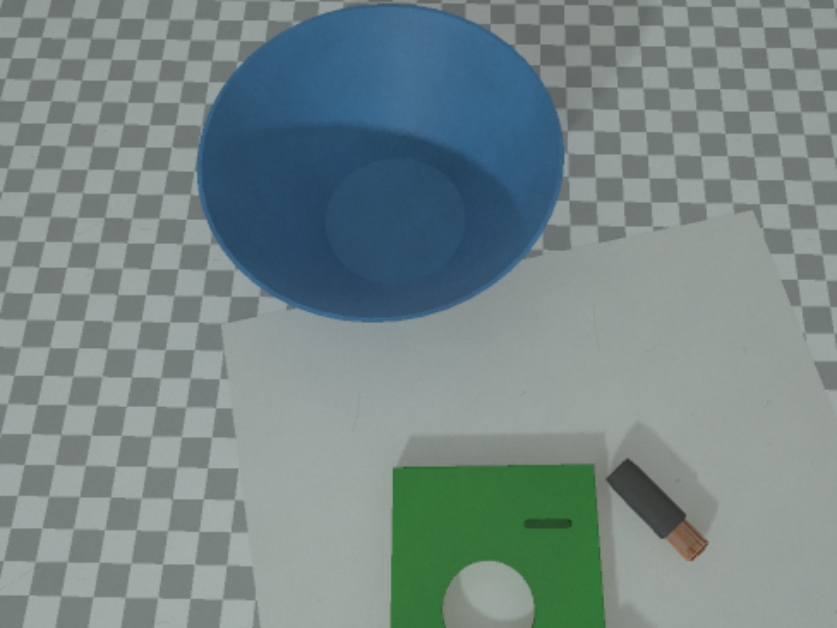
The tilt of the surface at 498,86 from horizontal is 57°.
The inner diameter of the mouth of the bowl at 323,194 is 15.9 centimeters.
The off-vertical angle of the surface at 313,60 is 33°.
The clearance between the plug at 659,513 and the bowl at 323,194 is 10.6 centimeters.
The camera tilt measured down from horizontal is 69°.
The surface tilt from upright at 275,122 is 33°.
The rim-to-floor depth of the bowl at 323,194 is 6.5 centimeters.
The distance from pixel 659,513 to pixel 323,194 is 23.2 centimeters.
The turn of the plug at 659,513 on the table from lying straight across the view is 49°.
